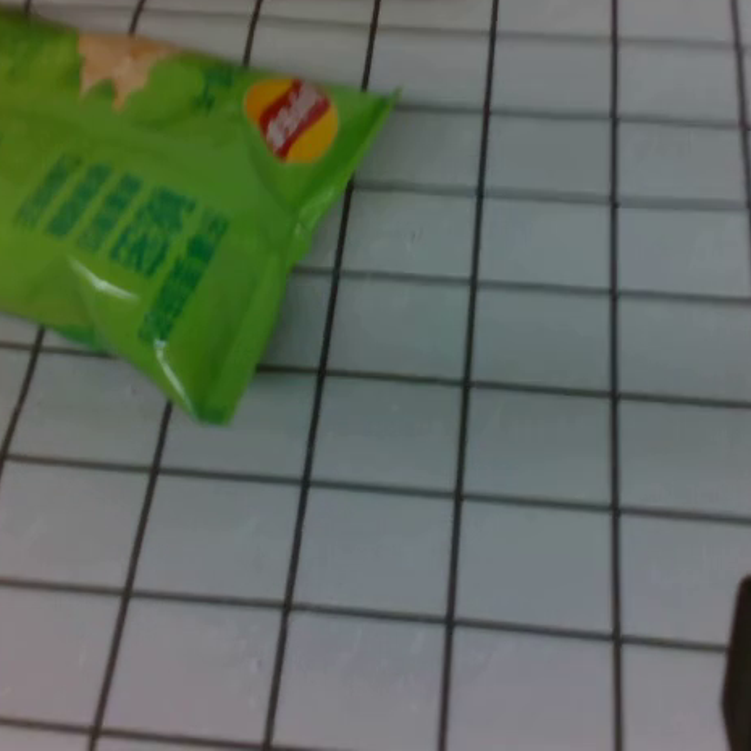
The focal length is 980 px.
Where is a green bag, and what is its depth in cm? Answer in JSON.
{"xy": [126, 192], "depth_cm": 28.8}
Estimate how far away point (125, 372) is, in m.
0.32
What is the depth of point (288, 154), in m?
0.31
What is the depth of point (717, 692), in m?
0.28
